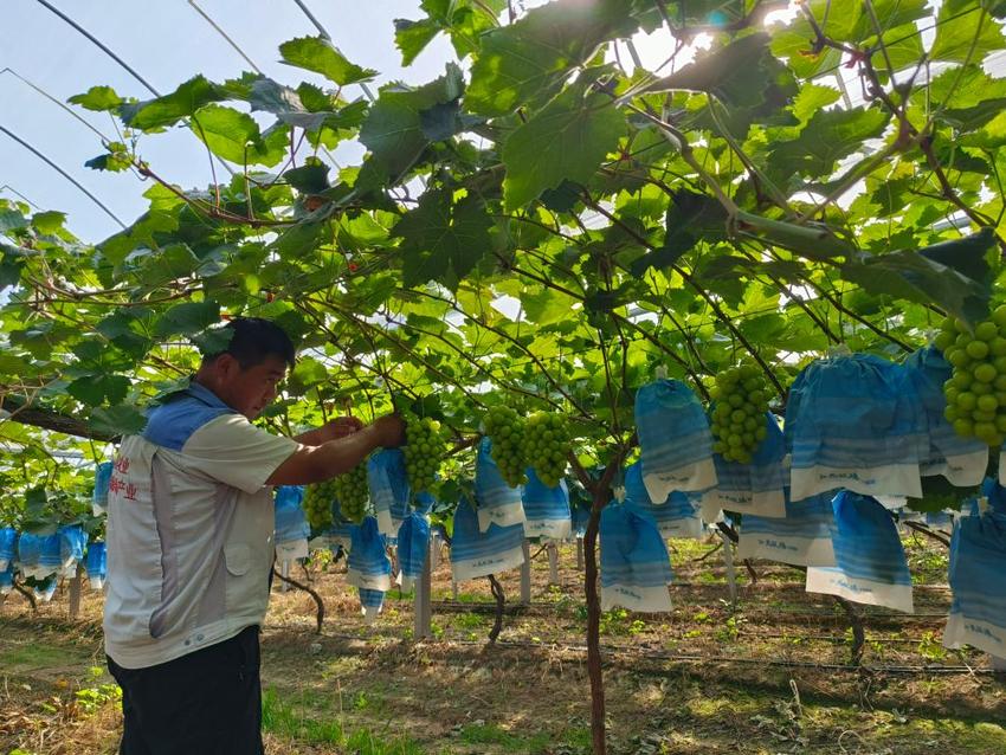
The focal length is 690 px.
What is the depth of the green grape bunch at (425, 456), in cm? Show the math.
Endpoints: (423, 417), (423, 493)
Physical size ≈ 29.3 cm
Apparent size = 493 − 417 = 76 px
Distance = focal length × physical size ÷ apparent size = 690 × 29.3 ÷ 76 = 266.0 cm
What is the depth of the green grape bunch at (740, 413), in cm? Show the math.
Endpoints: (745, 363), (734, 462)
Physical size ≈ 27.4 cm
Apparent size = √((745 − 734)² + (462 − 363)²) = 100 px
Distance = focal length × physical size ÷ apparent size = 690 × 27.4 ÷ 100 = 189.1 cm
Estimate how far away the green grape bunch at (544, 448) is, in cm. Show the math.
Endpoints: (547, 411), (547, 486)
Physical size ≈ 27.6 cm
Apparent size = 486 − 411 = 75 px
Distance = focal length × physical size ÷ apparent size = 690 × 27.6 ÷ 75 = 253.9 cm
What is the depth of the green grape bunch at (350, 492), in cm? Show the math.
Endpoints: (354, 467), (357, 523)
Physical size ≈ 26.0 cm
Apparent size = √((357 − 354)² + (523 − 467)²) = 56 px
Distance = focal length × physical size ÷ apparent size = 690 × 26.0 ÷ 56 = 320.4 cm
